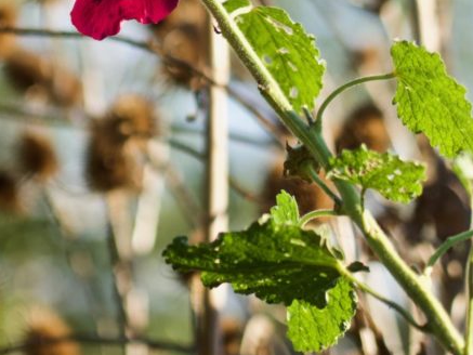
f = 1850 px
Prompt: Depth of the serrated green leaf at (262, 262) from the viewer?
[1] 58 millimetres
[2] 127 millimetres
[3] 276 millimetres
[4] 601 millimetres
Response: [4]

